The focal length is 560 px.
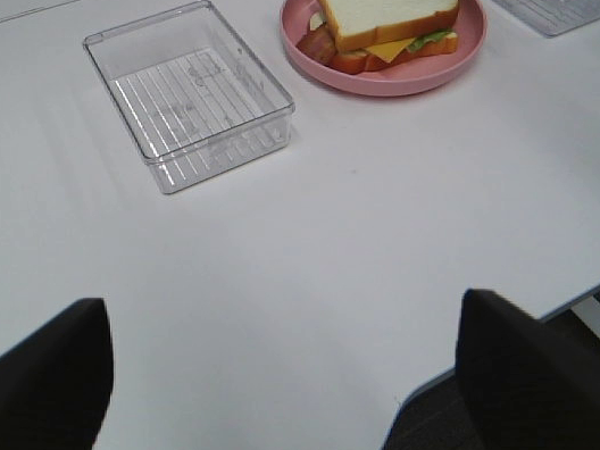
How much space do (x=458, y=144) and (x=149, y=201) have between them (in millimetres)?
272

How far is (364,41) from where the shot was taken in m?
0.526

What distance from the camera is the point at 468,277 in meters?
0.415

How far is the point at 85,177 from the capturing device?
0.478m

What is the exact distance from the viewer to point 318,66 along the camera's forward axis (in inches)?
20.68

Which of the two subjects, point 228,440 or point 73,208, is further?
point 73,208

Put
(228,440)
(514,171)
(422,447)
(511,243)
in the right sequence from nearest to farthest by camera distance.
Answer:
(228,440)
(511,243)
(514,171)
(422,447)

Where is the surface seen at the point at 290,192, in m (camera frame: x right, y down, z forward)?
(-0.008, -0.027, 0.466)

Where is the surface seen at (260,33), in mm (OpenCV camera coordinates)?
(-43, -210, 602)

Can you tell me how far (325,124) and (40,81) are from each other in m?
0.296

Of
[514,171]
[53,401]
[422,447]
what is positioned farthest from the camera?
[422,447]

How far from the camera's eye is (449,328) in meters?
0.392

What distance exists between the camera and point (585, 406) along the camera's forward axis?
0.079 metres

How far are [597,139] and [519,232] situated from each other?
0.445 feet

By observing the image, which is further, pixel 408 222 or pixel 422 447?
pixel 422 447

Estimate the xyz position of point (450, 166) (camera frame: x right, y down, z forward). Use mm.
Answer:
(128, -50, 481)

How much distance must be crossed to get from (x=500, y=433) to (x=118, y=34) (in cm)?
52.4

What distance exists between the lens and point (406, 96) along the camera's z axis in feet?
1.761

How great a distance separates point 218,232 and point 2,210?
18.2 centimetres

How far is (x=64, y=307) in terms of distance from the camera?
404mm

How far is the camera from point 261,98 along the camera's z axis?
0.514m

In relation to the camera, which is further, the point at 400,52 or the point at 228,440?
the point at 400,52

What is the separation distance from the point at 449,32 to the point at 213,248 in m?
0.324
